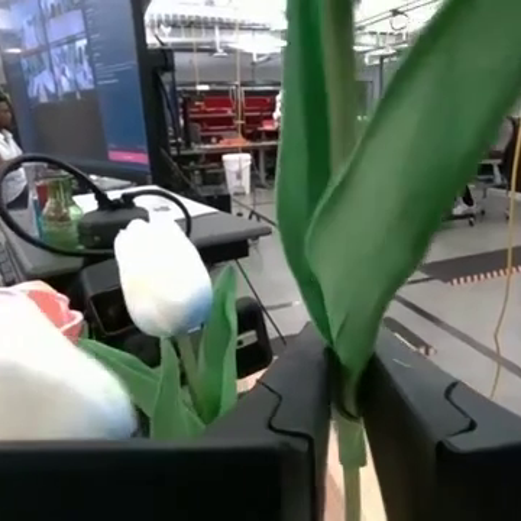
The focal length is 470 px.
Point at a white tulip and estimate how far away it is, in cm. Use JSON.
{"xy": [165, 280], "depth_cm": 17.7}
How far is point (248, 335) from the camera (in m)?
0.372
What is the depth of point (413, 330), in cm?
280.1
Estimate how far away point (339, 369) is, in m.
0.092
